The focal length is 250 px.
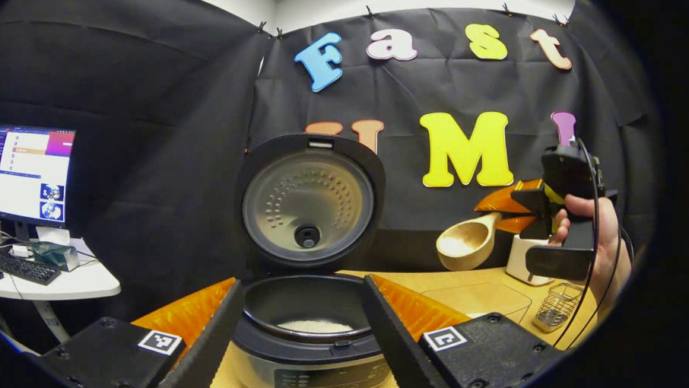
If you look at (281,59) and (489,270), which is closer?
(489,270)

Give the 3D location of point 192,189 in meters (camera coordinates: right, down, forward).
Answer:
(-0.586, -0.011, 0.802)

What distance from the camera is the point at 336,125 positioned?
92.6cm

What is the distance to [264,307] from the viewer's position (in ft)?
0.97

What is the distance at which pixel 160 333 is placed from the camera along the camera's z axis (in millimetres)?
56

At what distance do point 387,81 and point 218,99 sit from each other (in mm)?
726

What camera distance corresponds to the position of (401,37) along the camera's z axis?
85.6 centimetres

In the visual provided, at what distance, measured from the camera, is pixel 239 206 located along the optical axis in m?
0.30

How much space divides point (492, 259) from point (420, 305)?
2.832 ft

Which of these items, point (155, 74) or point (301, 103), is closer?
point (155, 74)

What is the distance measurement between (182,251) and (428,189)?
943 mm

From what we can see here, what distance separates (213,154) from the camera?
873 millimetres

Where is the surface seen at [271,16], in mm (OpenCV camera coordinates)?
(-578, -1835, 1564)

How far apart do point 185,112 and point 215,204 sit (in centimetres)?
45.0

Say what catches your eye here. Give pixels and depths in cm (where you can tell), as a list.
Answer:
- rice cooker (311, 360): 15.4 cm
- monitor (22, 169)
- wooden spoon (464, 243)
- wire chopstick holder (554, 306)
- little white rice (313, 325)

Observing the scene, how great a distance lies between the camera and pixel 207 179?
33.80 inches

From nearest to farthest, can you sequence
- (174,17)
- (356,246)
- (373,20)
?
(356,246), (174,17), (373,20)

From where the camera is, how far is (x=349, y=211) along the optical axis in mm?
362
